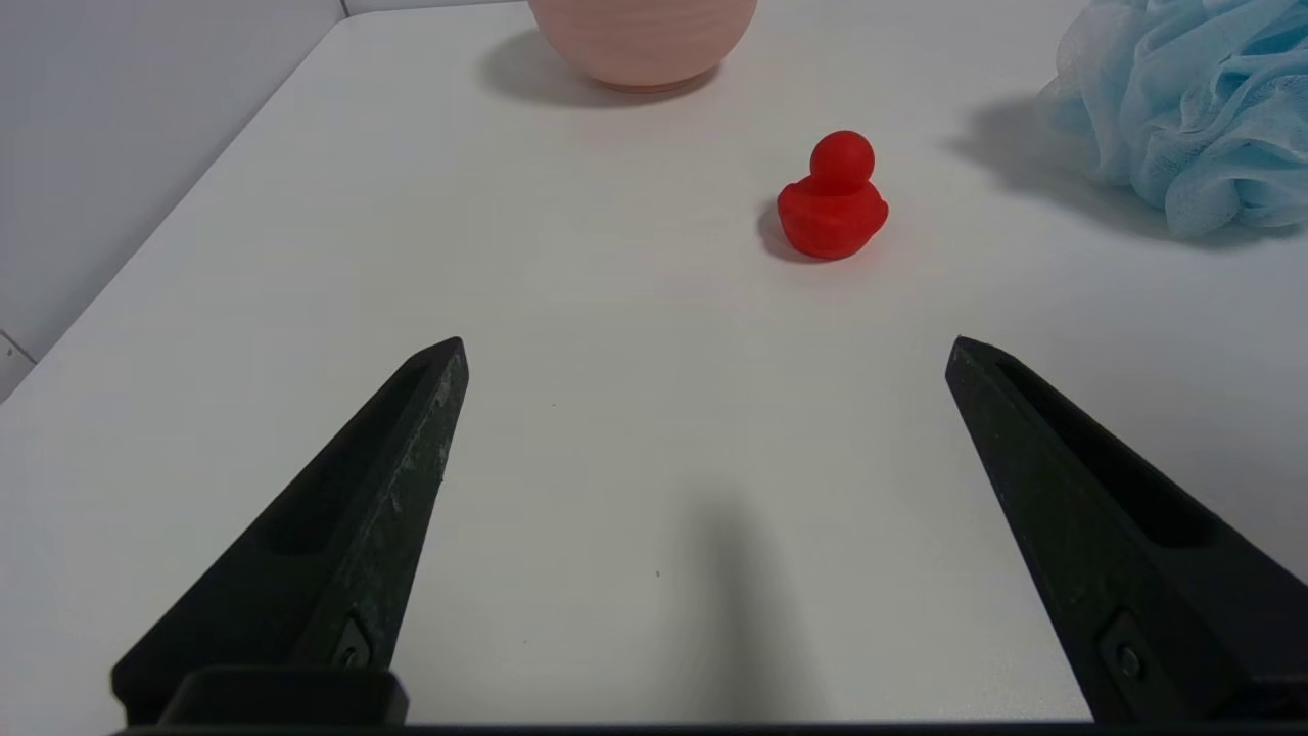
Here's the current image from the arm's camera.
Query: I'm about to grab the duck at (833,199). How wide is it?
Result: about 4.7 cm
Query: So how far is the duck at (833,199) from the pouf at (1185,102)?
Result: about 13.8 cm
